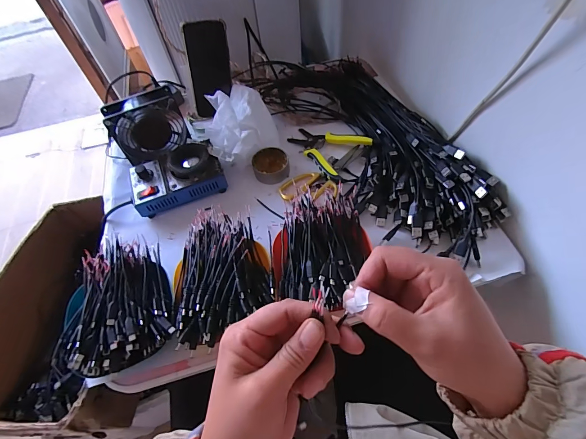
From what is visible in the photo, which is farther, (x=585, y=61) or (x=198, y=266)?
(x=198, y=266)

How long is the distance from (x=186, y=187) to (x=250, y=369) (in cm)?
38.0

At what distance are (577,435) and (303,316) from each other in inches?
6.63

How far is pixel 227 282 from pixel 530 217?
0.41 m

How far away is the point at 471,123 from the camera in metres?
0.49

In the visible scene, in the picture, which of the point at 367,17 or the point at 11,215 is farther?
the point at 11,215

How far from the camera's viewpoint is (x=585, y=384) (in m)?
0.20

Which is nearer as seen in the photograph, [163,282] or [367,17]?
[163,282]

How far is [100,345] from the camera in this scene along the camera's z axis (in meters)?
0.38

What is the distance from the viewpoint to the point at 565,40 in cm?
32.9

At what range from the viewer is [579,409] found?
0.19m

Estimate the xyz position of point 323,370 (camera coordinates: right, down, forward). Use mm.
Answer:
(21, 105, 227)

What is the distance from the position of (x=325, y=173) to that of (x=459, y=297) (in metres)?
0.37

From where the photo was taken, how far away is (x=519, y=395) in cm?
20.0

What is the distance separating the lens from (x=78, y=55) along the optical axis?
3.702ft

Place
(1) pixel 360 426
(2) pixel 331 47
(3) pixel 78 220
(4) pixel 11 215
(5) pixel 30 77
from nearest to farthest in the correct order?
(1) pixel 360 426, (3) pixel 78 220, (2) pixel 331 47, (4) pixel 11 215, (5) pixel 30 77

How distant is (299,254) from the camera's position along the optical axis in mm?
438

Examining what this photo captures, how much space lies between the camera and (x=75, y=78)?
71.90 inches

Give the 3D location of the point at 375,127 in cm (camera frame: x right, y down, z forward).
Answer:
(15.0, -16.9, 59.9)

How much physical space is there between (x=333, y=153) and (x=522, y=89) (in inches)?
11.26

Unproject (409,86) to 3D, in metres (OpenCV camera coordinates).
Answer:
(0.232, -0.265, 0.650)

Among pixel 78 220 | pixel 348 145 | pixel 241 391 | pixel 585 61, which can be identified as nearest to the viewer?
pixel 241 391

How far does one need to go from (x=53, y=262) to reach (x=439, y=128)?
0.87 m
